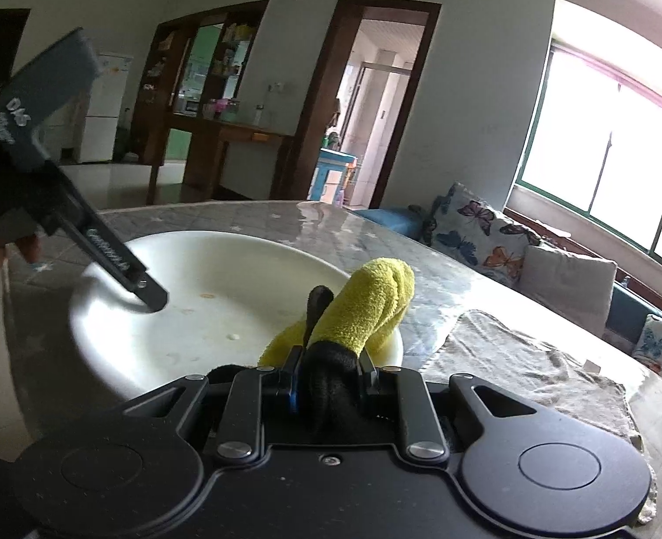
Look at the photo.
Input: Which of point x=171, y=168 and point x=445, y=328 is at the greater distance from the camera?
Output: point x=171, y=168
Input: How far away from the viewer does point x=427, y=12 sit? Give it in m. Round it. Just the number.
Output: 1.7
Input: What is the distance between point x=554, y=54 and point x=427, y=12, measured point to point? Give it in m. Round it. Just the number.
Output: 1.2
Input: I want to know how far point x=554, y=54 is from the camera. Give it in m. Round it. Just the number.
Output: 1.8
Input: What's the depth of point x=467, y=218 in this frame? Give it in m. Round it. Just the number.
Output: 1.7
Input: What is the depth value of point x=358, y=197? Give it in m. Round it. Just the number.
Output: 4.3
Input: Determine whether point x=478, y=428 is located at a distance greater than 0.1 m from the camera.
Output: No.
